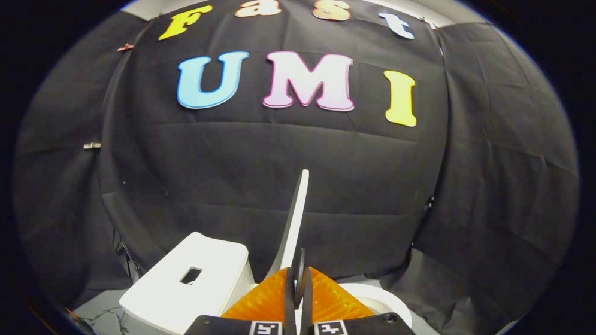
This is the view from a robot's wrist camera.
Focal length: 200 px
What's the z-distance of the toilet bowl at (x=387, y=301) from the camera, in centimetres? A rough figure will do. Estimated at 37 centimetres.
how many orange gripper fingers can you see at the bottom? two
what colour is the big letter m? pink
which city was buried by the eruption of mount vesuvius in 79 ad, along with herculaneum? pompeii
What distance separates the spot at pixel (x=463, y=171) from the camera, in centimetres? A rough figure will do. Its depth is about 68 centimetres.
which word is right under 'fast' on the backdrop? umi
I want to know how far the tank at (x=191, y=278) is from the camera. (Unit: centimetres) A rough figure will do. Approximately 29 centimetres.
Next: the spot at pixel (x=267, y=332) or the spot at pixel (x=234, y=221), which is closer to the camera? The spot at pixel (x=267, y=332) is closer to the camera.
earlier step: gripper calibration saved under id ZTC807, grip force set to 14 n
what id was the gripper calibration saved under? the gripper calibration was saved under id ZTC807.
